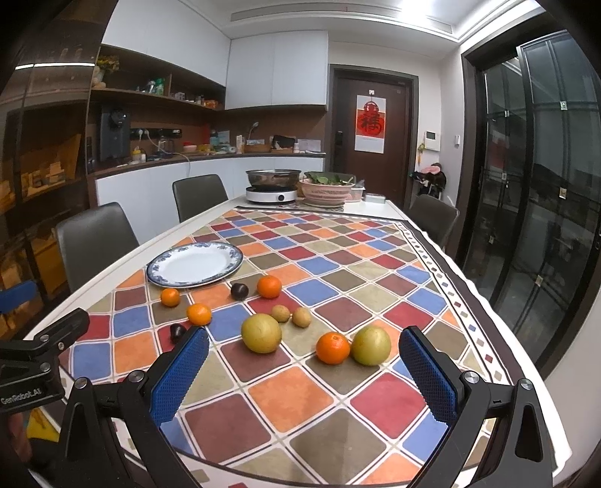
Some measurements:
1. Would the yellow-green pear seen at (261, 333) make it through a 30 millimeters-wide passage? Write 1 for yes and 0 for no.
0
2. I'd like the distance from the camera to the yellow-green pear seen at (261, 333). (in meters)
Its depth is about 0.248 meters.
